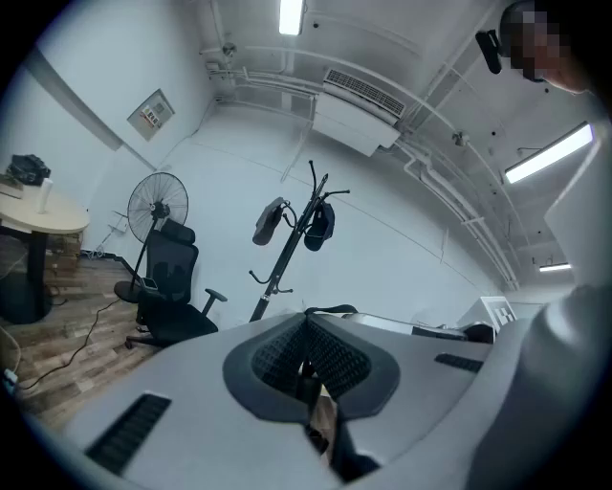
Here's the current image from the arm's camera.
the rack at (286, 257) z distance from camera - 76 centimetres
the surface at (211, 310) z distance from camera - 143 centimetres
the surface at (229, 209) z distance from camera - 164 centimetres
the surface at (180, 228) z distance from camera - 118 centimetres
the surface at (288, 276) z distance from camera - 159 centimetres
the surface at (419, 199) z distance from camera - 202 centimetres
